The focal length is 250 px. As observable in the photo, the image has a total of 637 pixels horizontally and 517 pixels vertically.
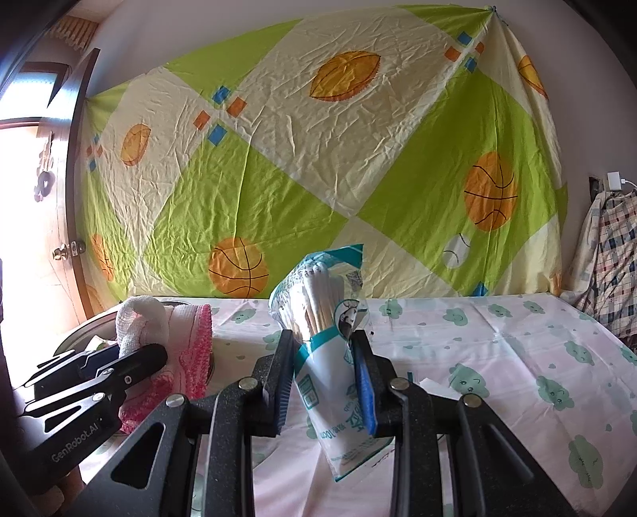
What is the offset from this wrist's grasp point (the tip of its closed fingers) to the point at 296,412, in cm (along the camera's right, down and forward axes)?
(-2.7, 10.3, 8.7)

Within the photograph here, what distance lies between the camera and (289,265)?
0.496 metres

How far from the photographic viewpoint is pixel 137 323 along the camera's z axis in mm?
124

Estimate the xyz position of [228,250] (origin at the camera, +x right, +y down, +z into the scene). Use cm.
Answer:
(-19.7, -5.0, 49.4)

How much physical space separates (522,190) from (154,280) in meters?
0.925

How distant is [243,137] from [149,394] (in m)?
0.466

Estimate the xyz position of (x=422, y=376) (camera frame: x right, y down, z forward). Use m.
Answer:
(0.117, 0.119, 0.249)

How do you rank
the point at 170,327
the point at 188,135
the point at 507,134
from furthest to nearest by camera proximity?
the point at 188,135 → the point at 507,134 → the point at 170,327

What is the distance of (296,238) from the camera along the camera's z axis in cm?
46.9

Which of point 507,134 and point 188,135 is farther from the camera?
point 188,135

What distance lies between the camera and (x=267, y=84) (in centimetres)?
37.8

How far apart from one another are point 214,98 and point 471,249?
2.085 ft

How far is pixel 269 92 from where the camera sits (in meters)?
0.383

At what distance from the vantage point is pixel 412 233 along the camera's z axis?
1.472 ft

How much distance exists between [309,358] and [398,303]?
39.2cm

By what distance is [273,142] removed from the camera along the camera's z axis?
413mm

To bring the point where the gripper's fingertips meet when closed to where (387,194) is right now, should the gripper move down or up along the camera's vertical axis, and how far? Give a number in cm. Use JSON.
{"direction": "up", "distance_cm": 18.2}

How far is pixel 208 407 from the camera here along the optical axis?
6.8 centimetres

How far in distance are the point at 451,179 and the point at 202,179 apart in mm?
508

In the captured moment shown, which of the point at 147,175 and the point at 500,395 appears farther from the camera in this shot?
the point at 147,175

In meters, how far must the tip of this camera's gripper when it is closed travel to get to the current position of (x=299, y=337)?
0.023

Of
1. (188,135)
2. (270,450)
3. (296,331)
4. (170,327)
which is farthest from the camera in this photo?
(188,135)

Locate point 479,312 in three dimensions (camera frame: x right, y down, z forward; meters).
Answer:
(0.288, 0.070, 0.376)

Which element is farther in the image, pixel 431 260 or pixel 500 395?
pixel 431 260

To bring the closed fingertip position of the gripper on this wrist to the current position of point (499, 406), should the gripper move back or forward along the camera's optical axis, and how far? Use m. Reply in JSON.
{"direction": "forward", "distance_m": 0.042}

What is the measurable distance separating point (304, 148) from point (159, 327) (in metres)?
0.392

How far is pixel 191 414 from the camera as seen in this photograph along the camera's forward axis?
2.50 inches
